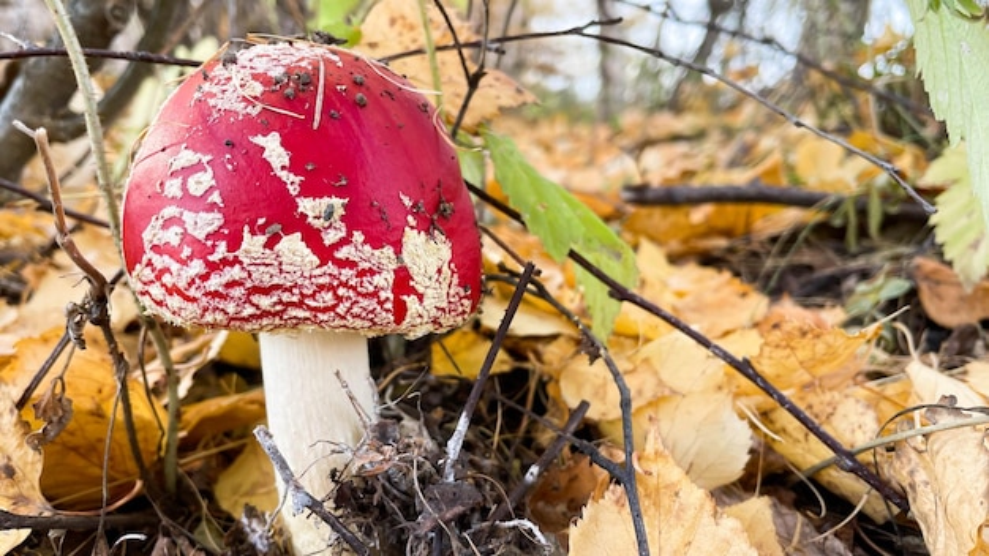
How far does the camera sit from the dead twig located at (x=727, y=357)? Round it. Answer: 28 centimeters, roughly.
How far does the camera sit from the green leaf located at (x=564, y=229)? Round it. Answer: 30 centimeters, roughly.
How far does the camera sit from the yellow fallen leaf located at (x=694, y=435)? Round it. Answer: 29 centimeters, roughly.
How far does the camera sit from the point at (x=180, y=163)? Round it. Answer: 24 centimeters, roughly.
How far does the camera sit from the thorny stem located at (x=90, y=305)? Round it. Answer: 26 centimeters, roughly.
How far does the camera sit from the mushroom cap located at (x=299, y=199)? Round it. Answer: 24 centimeters, roughly.
